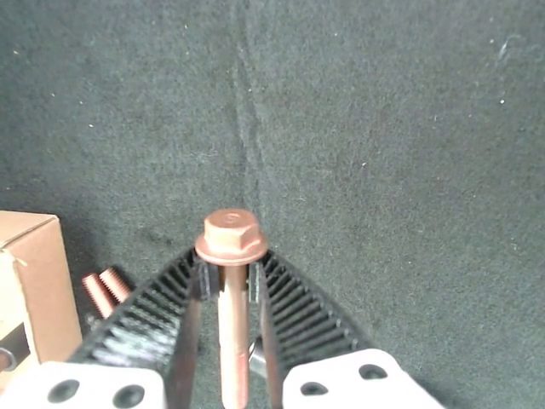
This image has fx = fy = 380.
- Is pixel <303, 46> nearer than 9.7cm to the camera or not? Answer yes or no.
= no
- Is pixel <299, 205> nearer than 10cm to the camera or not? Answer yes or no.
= no
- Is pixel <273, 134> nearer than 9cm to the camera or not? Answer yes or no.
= no
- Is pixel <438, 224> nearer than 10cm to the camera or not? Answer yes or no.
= no
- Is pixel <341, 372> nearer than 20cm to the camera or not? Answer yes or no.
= yes
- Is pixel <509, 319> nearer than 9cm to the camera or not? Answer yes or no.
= no
